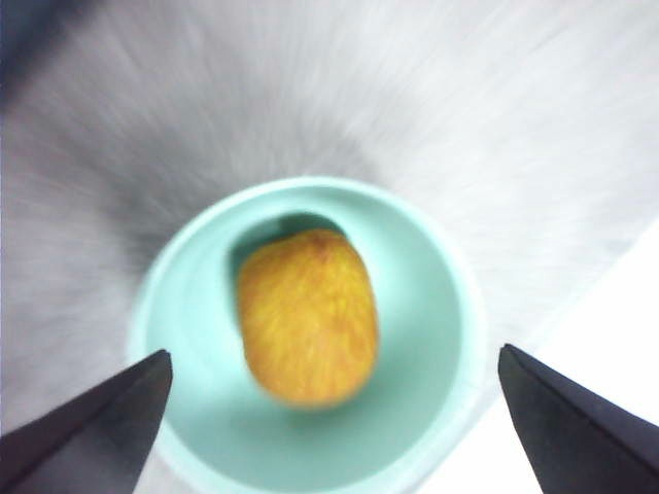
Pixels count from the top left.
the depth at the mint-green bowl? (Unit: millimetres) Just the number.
183

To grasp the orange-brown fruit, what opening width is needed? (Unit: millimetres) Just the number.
53

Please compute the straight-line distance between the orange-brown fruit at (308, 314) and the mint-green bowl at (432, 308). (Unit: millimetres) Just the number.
50

